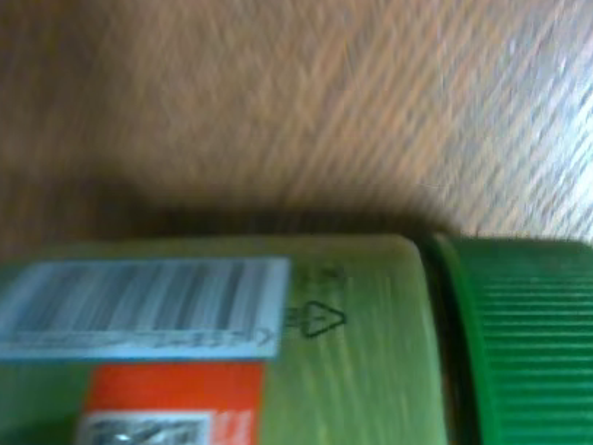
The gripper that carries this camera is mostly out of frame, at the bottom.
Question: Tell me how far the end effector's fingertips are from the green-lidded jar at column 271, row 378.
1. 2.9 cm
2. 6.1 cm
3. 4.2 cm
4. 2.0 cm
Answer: 3. 4.2 cm

